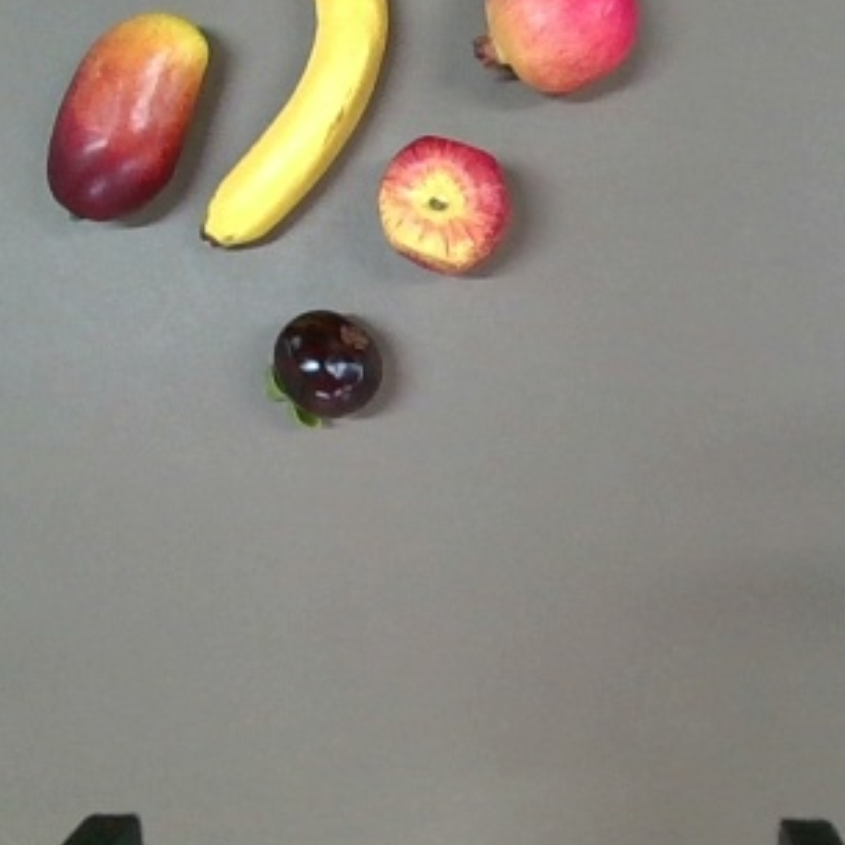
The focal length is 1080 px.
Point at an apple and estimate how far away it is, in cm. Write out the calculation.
Position in the image: (441, 195)
Endpoints: (387, 174), (503, 233)
Apparent size = √((503 − 387)² + (233 − 174)²) = 130 px
Real size ≈ 6.8 cm
Distance = focal length × real size / apparent size = 1080 × 6.8 / 130 = 56.5 cm
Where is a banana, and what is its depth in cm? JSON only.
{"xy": [311, 126], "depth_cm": 58.1}
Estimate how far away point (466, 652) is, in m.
0.656
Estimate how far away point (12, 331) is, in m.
0.641
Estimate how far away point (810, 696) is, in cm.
64.9
